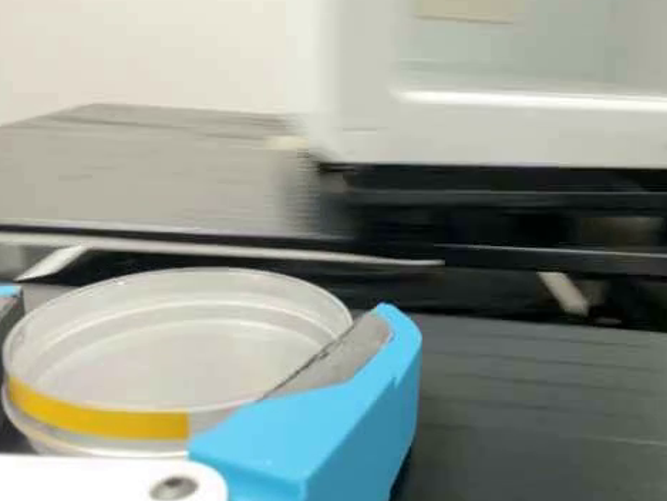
Operator: Determine the additional camera distance of the point at <595, 77> over the point at <499, 224>.
Robot: 214 millimetres behind.
Operator: Determine the additional camera distance of the point at <573, 19> over the point at <423, 174>.
Robot: 233 millimetres behind.
Operator: Determine the additional camera distance of the point at <39, 19> over the point at <504, 289>.
Robot: 547 millimetres behind.
Operator: the camera and the point at <593, 143> more than 800 millimetres apart? Answer yes or no.
Robot: no
Operator: Estimate the distance that separates the point at <499, 224> and the point at <504, 289>.
Robot: Just about 39 millimetres.
